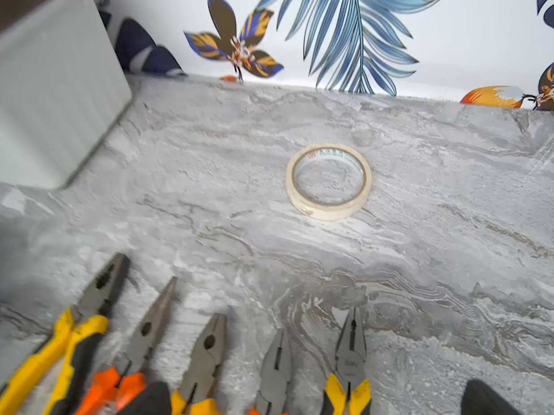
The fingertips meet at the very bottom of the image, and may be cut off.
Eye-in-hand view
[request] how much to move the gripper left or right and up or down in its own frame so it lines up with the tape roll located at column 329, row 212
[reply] Move 7 mm right and 37 mm down.
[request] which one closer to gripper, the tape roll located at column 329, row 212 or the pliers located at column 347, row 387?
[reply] My pick is the pliers.
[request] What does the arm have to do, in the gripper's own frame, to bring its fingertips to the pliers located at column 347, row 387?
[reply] It's 20 mm right, 120 mm down and 95 mm forward in the gripper's frame.
